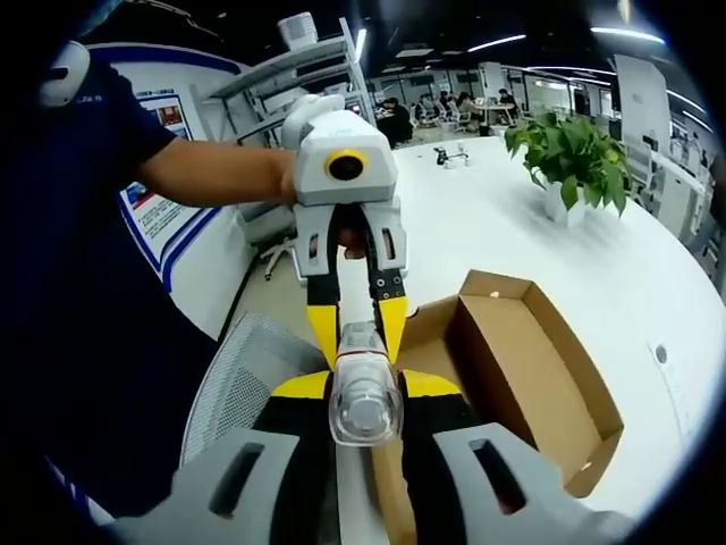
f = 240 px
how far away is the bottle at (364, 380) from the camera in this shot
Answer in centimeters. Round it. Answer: 9
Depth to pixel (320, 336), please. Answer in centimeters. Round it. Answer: 15
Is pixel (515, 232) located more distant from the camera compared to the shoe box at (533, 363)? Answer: Yes
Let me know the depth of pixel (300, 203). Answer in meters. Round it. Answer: 0.19
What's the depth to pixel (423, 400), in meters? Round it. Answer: 0.08
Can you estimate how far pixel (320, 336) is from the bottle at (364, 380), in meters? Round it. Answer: 0.07
